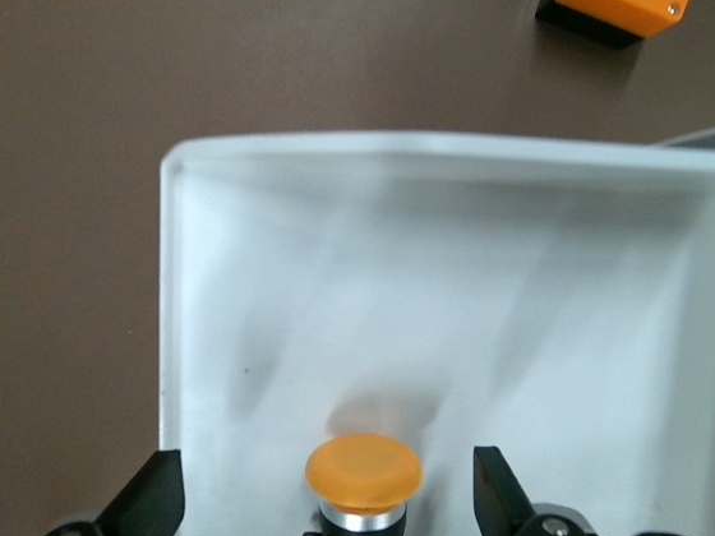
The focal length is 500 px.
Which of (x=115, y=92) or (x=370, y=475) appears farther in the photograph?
(x=115, y=92)

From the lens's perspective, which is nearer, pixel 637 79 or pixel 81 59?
pixel 81 59

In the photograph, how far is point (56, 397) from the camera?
0.39m

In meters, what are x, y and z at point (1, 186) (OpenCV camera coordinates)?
(-0.265, -0.061, 0.368)

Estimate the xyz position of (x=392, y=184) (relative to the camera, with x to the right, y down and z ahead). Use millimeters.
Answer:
(13, -30, 176)

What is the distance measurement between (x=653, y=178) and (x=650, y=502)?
0.427 feet

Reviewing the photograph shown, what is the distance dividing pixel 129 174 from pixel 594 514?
1.198 feet

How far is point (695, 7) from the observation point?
388 mm

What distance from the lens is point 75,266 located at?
0.38m

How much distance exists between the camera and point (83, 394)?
39.0cm

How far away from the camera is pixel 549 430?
0.623 feet

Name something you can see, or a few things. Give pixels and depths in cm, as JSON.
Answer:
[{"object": "button", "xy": [360, 476], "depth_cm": 15.4}]

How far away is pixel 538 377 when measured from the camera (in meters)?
0.19

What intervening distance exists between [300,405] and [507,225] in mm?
101

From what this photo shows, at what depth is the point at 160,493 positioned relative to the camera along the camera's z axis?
13.1 centimetres

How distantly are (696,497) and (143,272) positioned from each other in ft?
1.21

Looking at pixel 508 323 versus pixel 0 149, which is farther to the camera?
pixel 0 149

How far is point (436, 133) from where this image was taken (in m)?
0.39
